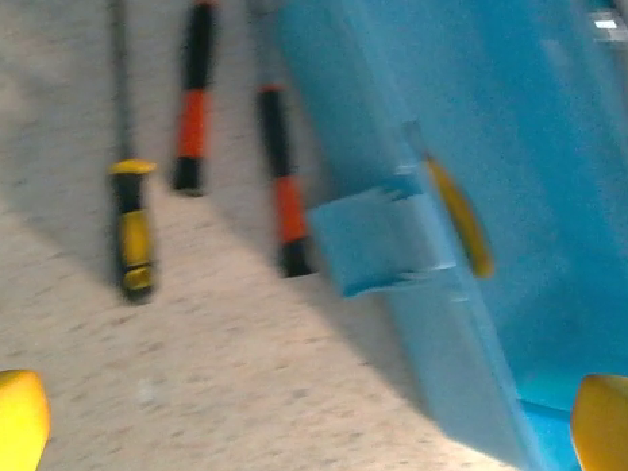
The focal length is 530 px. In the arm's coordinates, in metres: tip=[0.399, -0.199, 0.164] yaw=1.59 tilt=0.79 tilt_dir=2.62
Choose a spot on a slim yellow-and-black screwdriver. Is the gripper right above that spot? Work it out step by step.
Slim yellow-and-black screwdriver: at (134, 226)
Going straight down, the gripper lands at: (150, 345)
Offset right in the image: about -0.011 m
Offset up in the image: about 0.049 m
Image right, in the arm's axes = (cos(yaw), sin(yaw)) = (cos(1.59), sin(1.59)) = (-0.019, 1.000)
Image up, in the arm's axes = (-sin(yaw), cos(yaw)) = (-1.000, -0.019)
Move = offset right * image right + offset up * image up = -0.011 * (-0.019, 1.000) + 0.049 * (-1.000, -0.019) = (-0.049, -0.012) m
Goal = tip + move = (0.399, -0.199) + (-0.049, -0.012) = (0.350, -0.211) m
Distance to move = sqrt((-0.049)^2 + (-0.012)^2) = 0.050 m
Lined up (within 0.02 m)? 0.050 >= 0.02, so no
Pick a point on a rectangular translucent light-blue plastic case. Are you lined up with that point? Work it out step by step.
Rectangular translucent light-blue plastic case: at (503, 145)
Going straight down, the gripper lands at: (150, 345)
Offset right in the image: about 0.207 m
Offset up in the image: about 0.116 m
Image right, in the arm's axes = (cos(yaw), sin(yaw)) = (cos(1.59), sin(1.59)) = (-0.019, 1.000)
Image up, in the arm's axes = (-sin(yaw), cos(yaw)) = (-1.000, -0.019)
Move = offset right * image right + offset up * image up = 0.207 * (-0.019, 1.000) + 0.116 * (-1.000, -0.019) = (-0.120, 0.205) m
Goal = tip + move = (0.399, -0.199) + (-0.120, 0.205) = (0.279, 0.006) m
Distance to move = sqrt((-0.120)^2 + 0.205^2) = 0.238 m
Lined up (within 0.02 m)? 0.238 >= 0.02, so no
